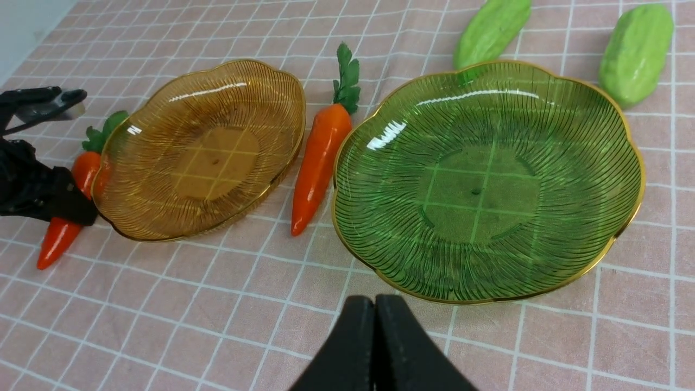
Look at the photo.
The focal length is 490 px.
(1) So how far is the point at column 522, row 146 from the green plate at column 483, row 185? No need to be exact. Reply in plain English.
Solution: ~5 centimetres
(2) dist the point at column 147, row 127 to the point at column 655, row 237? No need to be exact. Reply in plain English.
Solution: ~54 centimetres
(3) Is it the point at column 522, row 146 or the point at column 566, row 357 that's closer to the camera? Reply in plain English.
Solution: It looks like the point at column 566, row 357 is nearer.
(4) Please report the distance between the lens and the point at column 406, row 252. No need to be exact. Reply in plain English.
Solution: Its depth is about 42 centimetres.
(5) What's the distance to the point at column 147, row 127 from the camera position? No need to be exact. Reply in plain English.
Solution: Somewhere near 60 centimetres.
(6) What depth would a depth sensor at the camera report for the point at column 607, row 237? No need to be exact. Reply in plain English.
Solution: The depth is 36 centimetres.
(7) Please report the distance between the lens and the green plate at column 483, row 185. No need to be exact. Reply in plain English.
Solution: 44 centimetres from the camera.
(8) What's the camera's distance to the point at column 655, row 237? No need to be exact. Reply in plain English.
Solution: It's 37 centimetres away.
